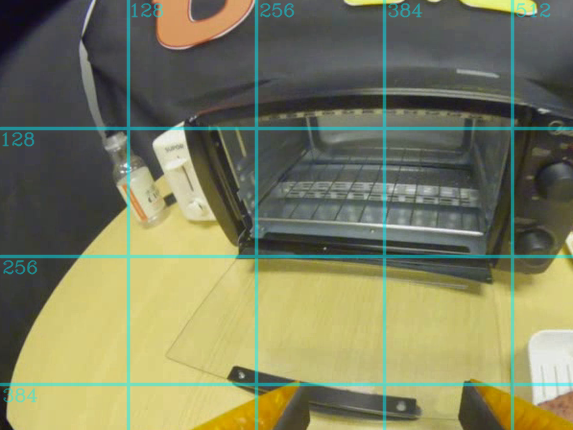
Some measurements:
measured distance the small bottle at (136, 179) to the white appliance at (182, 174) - 14.4 cm
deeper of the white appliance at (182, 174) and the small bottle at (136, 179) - The small bottle
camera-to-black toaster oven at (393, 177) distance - 38.7 cm
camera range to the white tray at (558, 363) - 14.0 cm
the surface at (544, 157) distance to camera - 16.1 cm
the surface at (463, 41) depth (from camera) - 41.2 cm
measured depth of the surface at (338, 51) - 52.3 cm
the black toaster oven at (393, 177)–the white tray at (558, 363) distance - 31.6 cm
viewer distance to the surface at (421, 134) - 41.3 cm
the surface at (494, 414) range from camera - 7.2 cm
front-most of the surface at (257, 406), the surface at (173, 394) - The surface at (257, 406)
